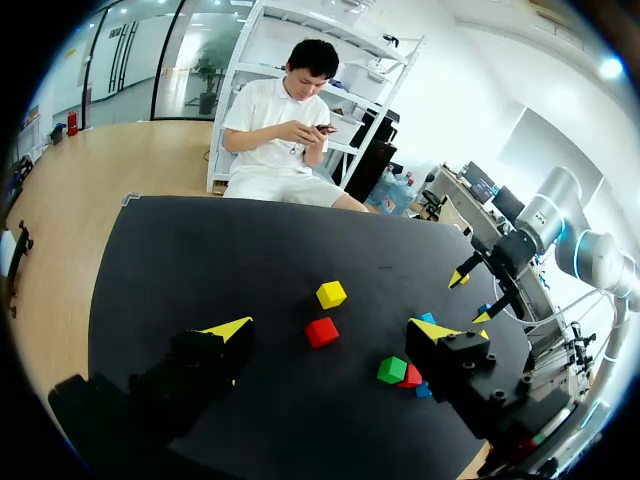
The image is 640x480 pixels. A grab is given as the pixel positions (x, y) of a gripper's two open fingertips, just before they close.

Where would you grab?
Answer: [[319, 282], [336, 316]]

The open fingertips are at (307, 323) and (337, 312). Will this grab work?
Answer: No

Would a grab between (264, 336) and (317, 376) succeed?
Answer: No

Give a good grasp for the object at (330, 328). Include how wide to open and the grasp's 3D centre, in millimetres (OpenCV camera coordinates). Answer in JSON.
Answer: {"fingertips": [[295, 316], [341, 353]], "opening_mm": 84, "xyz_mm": [-15, 126, 272]}

